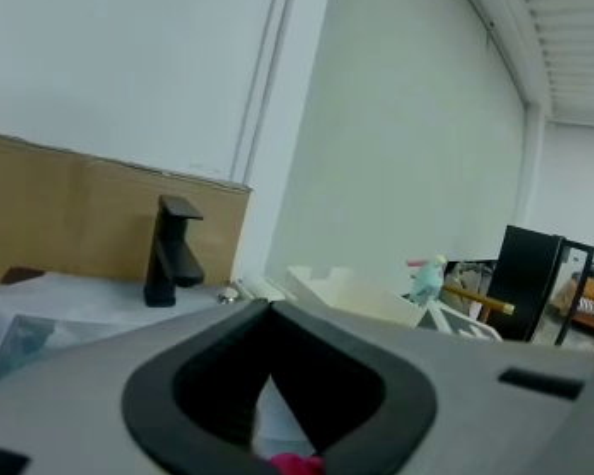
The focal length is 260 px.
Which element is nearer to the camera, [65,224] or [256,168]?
[65,224]

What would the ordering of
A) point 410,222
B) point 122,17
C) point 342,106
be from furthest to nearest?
point 410,222, point 342,106, point 122,17

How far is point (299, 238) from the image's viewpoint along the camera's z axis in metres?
0.922

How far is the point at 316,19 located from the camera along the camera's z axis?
0.462 meters

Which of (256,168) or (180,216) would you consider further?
(256,168)

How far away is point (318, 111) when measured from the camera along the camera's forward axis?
2.592 feet

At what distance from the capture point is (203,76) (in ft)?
1.338

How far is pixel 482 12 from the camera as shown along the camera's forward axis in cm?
133.1

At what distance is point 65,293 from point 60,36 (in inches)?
16.76

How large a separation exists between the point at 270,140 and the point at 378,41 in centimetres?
78.1

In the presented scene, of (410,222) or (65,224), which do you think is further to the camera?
(410,222)

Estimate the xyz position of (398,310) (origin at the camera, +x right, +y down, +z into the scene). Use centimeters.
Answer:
(26.3, 19.5, 67.1)

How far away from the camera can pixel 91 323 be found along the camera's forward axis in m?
0.288

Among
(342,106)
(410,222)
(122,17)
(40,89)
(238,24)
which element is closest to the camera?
(40,89)

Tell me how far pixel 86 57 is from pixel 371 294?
862 millimetres

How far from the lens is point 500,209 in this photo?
8.337 ft

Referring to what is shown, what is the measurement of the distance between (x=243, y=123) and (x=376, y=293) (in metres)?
0.569

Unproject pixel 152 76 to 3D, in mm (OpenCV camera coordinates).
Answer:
(-260, -281, 356)

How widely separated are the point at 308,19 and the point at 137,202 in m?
0.539

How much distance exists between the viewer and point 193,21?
0.354m

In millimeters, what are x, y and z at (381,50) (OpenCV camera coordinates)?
(373, -749, 862)

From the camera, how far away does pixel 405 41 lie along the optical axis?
928 millimetres

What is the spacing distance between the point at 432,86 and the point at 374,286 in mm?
1118
